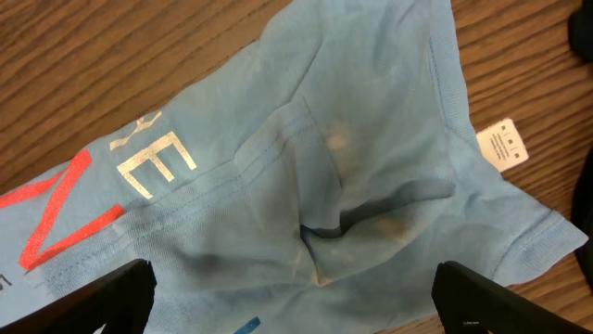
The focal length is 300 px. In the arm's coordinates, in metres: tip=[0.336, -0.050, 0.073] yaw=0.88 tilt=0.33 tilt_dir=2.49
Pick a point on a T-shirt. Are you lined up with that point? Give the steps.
T-shirt: pixel (295, 189)
Spot straight below the gripper: (295, 221)
Error right in the image ≈ -0.001 m
Error up in the image ≈ 0.016 m
Image right, in the arm's axes = (cos(yaw), sin(yaw)) = (cos(0.88), sin(0.88)) = (0.637, 0.771)
Image up, in the arm's axes = (-sin(yaw), cos(yaw)) = (-0.771, 0.637)
Move = error right × image right + error up × image up = -0.001 × (0.637, 0.771) + 0.016 × (-0.771, 0.637) = (-0.013, 0.009) m
New position = tip + move = (0.336, -0.050) + (-0.013, 0.009) = (0.323, -0.041) m
Distance to move = √((-0.013)² + 0.009²) = 0.016 m
Lined up (within 0.02 m)? 0.016 < 0.02, so yes
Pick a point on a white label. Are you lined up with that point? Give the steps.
White label: pixel (503, 148)
Spot straight below the gripper: (295, 221)
Error right in the image ≈ 0.119 m
Error up in the image ≈ 0.037 m
Image right, in the arm's axes = (cos(yaw), sin(yaw)) = (cos(0.88), sin(0.88)) = (0.637, 0.771)
Image up, in the arm's axes = (-sin(yaw), cos(yaw)) = (-0.771, 0.637)
Move = error right × image right + error up × image up = 0.119 × (0.637, 0.771) + 0.037 × (-0.771, 0.637) = (0.047, 0.115) m
New position = tip + move = (0.336, -0.050) + (0.047, 0.115) = (0.383, 0.065) m
Distance to move = √(0.047² + 0.115²) = 0.124 m
Lined up (within 0.02 m)? 0.124 ≥ 0.02, so no
